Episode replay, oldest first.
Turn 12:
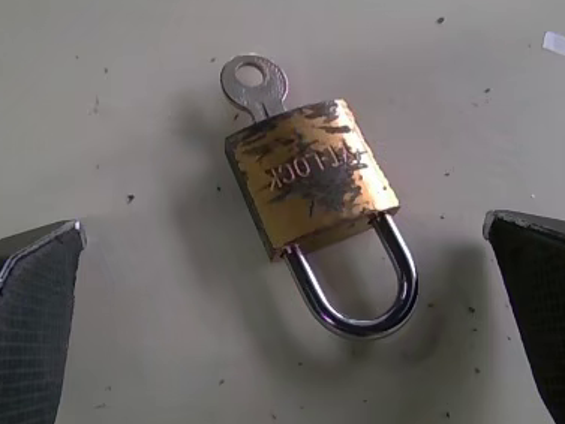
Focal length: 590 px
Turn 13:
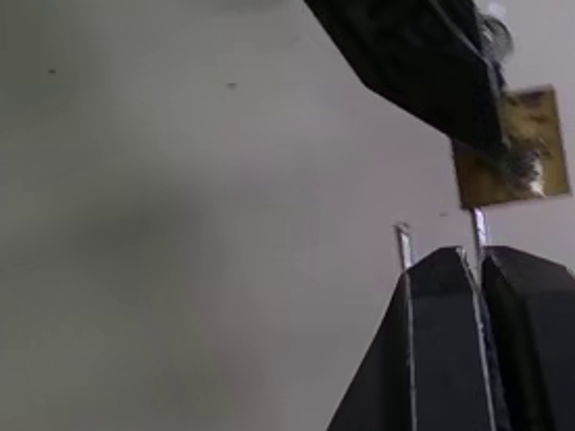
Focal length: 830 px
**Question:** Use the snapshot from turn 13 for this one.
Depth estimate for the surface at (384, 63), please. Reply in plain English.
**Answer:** It's about 6.1 inches away.

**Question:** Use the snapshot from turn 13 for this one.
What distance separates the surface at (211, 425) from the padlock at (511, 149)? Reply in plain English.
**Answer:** It's about 3.5 inches.

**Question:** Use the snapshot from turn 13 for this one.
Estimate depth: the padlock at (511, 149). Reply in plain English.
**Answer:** About 6.0 inches from the camera.

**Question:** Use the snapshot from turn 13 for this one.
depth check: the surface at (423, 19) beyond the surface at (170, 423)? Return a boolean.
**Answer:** False

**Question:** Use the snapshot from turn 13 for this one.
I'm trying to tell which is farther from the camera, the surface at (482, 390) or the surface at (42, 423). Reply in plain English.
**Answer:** The surface at (42, 423), by depth.

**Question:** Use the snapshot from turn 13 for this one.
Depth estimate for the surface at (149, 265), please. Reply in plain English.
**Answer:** It's roughly 8.0 inches from the lens.

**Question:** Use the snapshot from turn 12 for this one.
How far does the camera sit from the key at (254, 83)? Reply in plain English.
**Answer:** 4.6 inches.

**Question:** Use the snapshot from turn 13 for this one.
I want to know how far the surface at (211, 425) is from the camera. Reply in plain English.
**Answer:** It's about 7.2 inches away.

